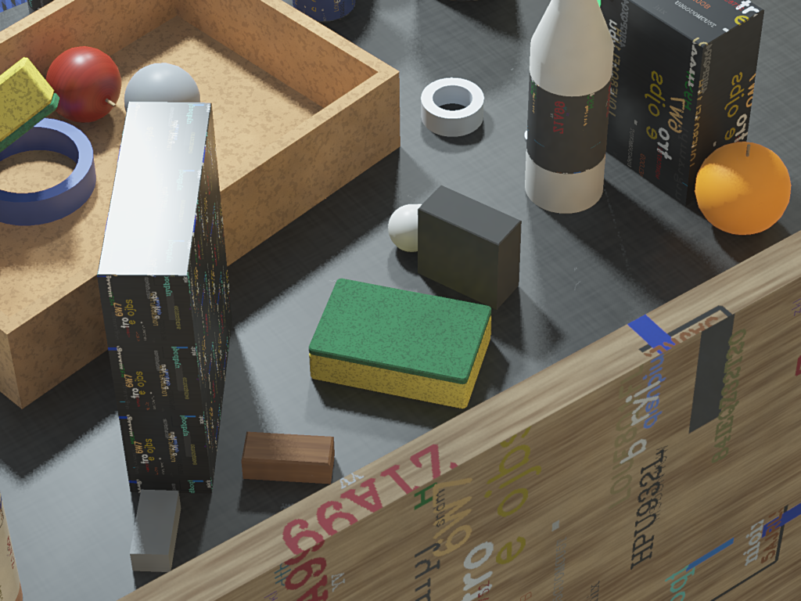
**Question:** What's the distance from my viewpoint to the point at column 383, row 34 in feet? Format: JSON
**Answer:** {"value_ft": 5.9}

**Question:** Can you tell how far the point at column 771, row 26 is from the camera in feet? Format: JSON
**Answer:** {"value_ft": 5.9}

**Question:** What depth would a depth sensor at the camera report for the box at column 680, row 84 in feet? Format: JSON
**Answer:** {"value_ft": 5.2}

